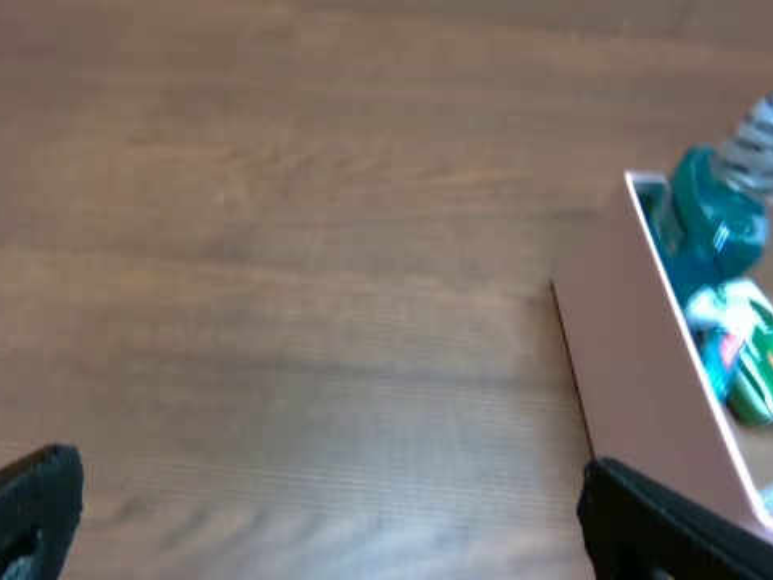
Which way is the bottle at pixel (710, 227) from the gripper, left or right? Right
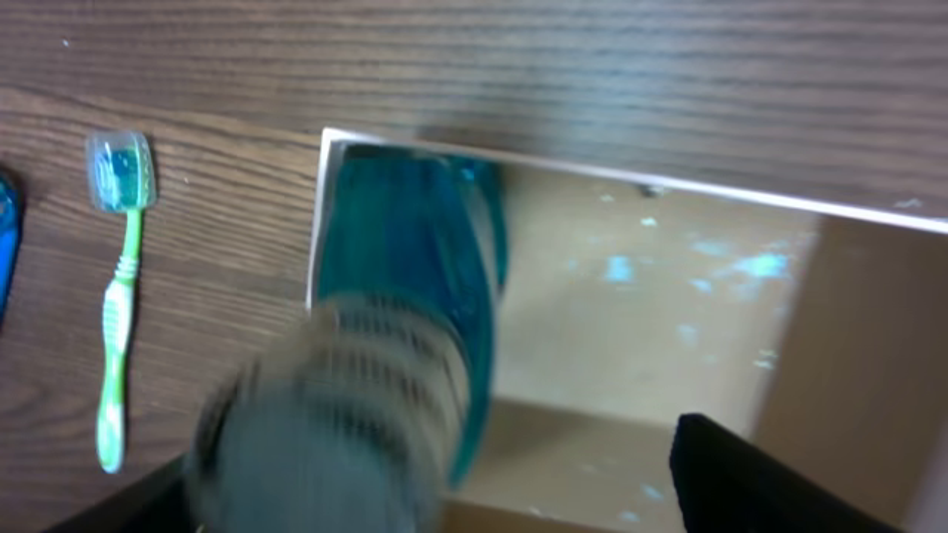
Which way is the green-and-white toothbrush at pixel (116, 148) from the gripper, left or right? Left
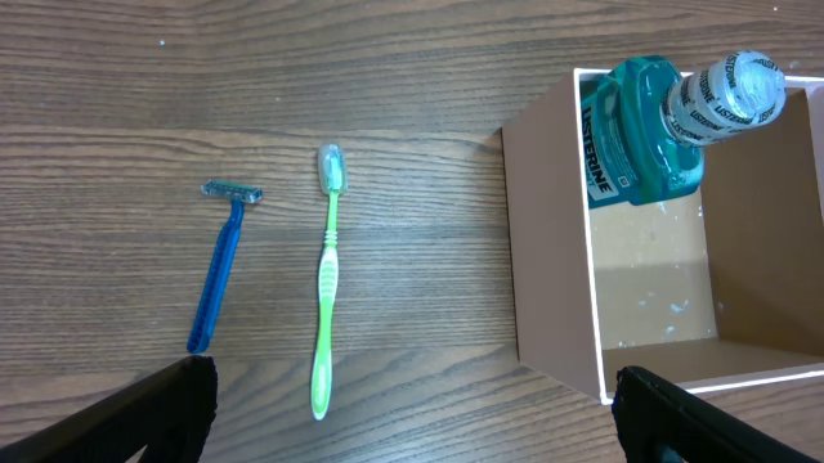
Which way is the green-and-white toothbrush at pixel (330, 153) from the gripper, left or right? Left
